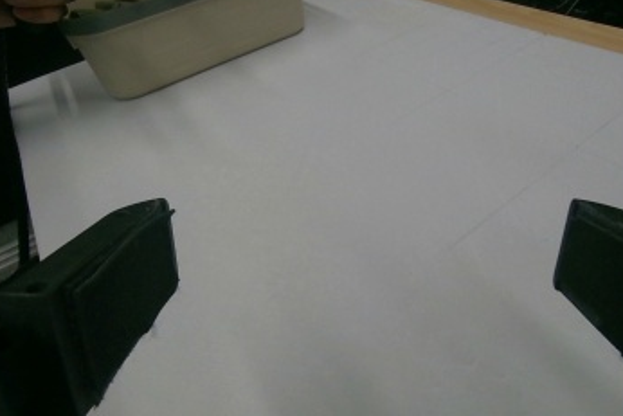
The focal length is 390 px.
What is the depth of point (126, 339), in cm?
6.8
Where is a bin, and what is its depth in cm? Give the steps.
Location: (195, 33)
Opposite edges: (71, 41), (274, 41)
Size in pixels = 274 - 71 = 203 px
Physical size ~ 21.0 cm
Distance = focal length * physical size / size in pixels = 390 * 21.0 / 203 = 40.3 cm
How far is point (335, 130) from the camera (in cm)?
33.4
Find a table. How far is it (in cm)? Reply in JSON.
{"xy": [580, 29], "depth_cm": 44.5}
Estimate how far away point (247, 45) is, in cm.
45.7
